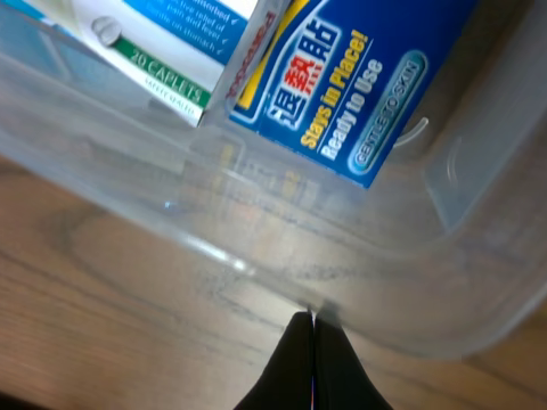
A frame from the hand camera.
How do I reposition the tool tip sideways and up or down so it's aimed at the blue packet seen at column 357, row 52 in cm? A rough figure will do.
=> 1 right; 7 up
Is the container seen at column 433, row 254 positioned to the left or right of the gripper in this frame?
=> right
How much further along its pointing direction must the tool tip go to reach the level of the blue packet seen at column 357, row 52 in cm? A rough figure will do.
=> 5
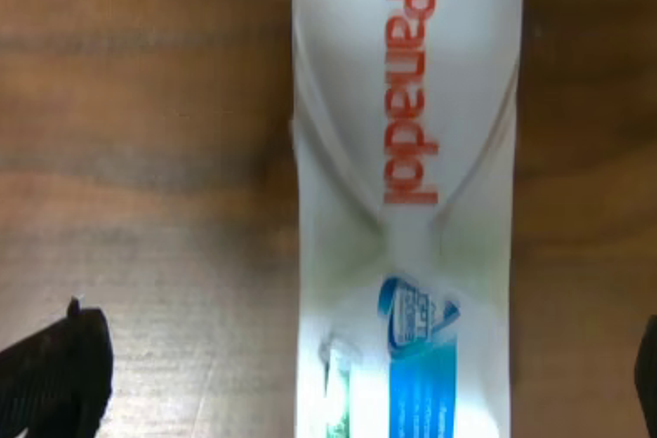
How do I reposition the tool tip sideways and up or down so it's aimed at the white Panadol box seen at column 405, row 16 in cm? A rough figure will do.
=> 1 right; 5 up
How much further along its pointing direction must the tool tip go to reach the level of the white Panadol box seen at column 405, row 16 in cm? A rough figure will do.
=> 5
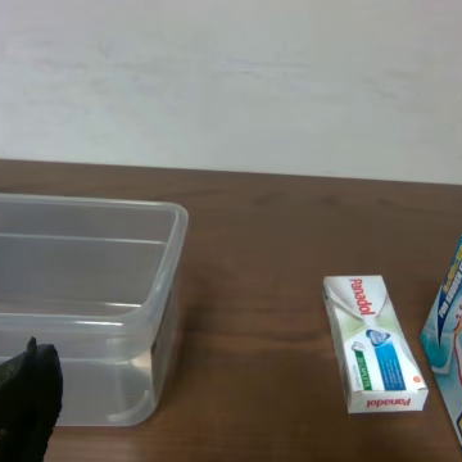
How do I reposition the tool tip sideways and up or down so it's aimed at the white Panadol box seen at column 385, row 385 in cm? A rough figure will do.
=> 8 right; 13 down
How much further along its pointing direction must the tool tip go to reach the level of the white Panadol box seen at column 385, row 385 in cm? A rough figure will do.
=> 13
